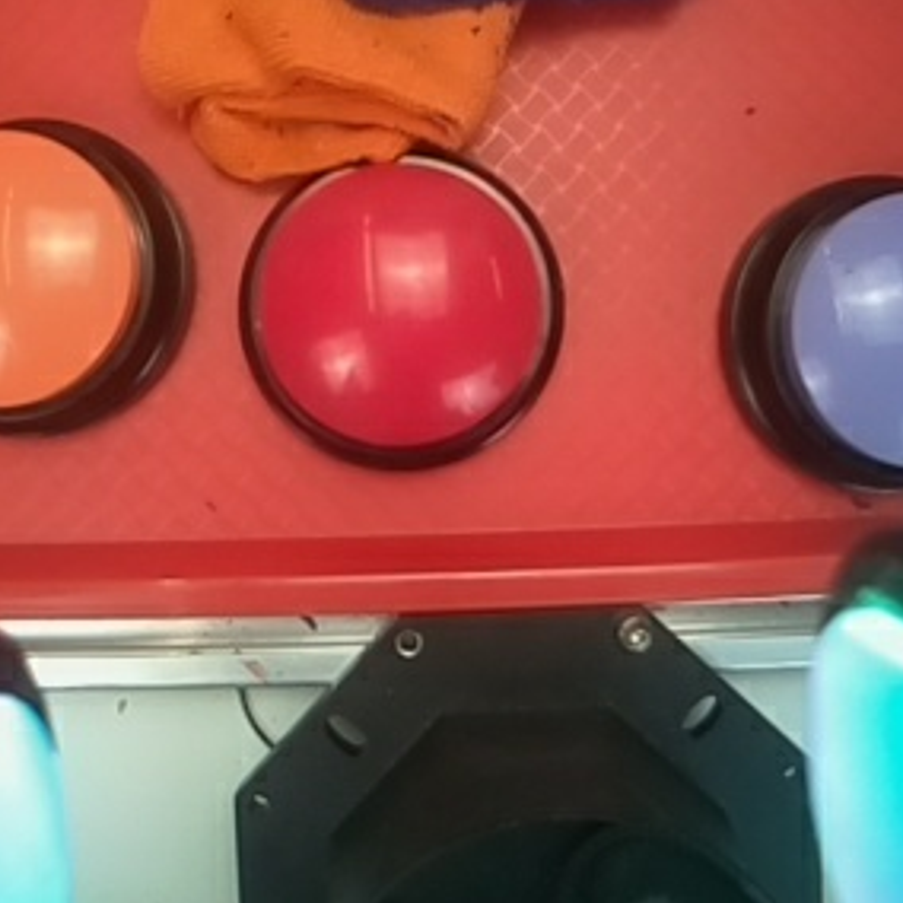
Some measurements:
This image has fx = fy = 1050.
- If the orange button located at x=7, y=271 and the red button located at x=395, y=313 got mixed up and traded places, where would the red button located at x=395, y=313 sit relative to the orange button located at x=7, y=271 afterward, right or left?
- Left
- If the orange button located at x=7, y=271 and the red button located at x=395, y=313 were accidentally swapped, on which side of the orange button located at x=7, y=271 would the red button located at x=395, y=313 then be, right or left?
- Left
